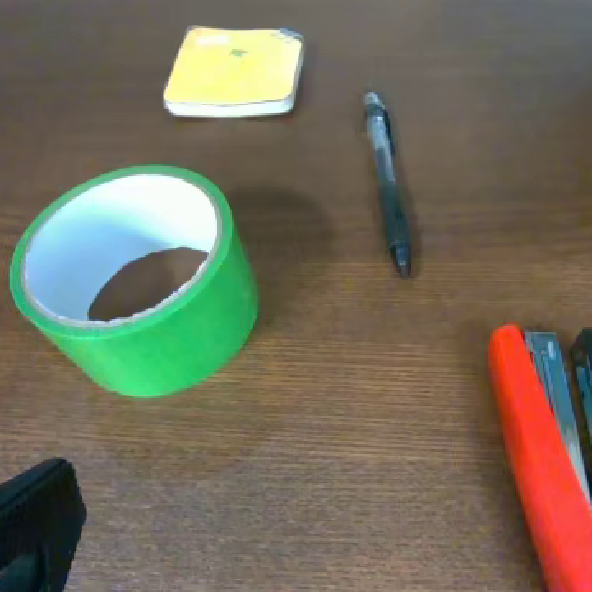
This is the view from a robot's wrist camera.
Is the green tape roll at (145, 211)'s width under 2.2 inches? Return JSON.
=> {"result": false}
